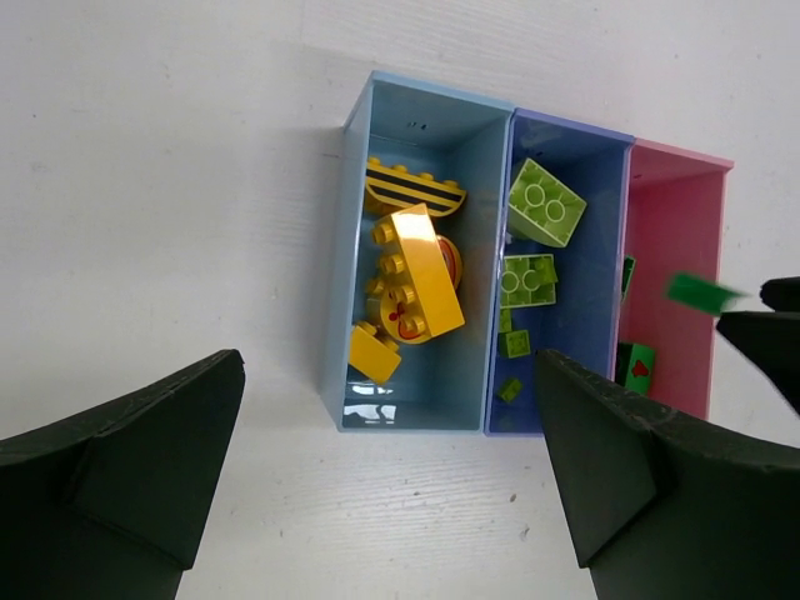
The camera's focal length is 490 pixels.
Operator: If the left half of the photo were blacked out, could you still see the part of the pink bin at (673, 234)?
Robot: Yes.
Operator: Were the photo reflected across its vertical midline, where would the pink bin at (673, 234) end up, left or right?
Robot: Left.
